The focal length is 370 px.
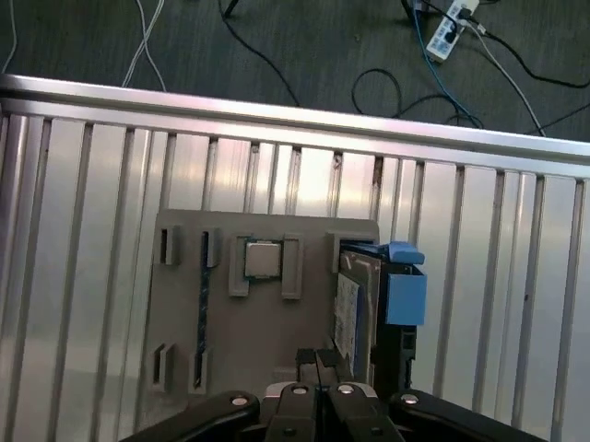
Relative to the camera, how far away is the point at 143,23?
3.934 ft

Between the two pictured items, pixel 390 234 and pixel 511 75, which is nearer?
pixel 390 234

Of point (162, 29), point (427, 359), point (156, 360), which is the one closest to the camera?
point (156, 360)

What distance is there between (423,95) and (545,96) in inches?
16.61

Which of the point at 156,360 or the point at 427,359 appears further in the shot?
the point at 427,359

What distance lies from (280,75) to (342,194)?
0.969m

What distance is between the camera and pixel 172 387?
1.095 ft

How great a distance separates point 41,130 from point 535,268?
0.498m

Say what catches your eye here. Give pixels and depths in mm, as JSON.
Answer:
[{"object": "power strip", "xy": [448, 23], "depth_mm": 1178}, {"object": "grey holder", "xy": [266, 335], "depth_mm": 337}, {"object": "dark floor", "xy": [93, 38], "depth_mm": 1199}, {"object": "disk", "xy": [356, 309], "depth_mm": 236}]

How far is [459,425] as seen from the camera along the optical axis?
0.320ft

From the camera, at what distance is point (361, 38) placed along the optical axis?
1202mm

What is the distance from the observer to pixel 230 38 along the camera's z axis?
1.196 metres

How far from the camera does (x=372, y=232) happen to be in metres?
0.341

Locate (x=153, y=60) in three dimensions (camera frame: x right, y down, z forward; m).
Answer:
(-0.459, -0.544, 1.195)

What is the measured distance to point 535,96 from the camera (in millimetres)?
1223

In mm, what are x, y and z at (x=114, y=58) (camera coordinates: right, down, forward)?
(-588, -552, 1197)

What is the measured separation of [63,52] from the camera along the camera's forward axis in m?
1.199

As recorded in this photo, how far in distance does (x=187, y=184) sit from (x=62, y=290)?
0.155 m
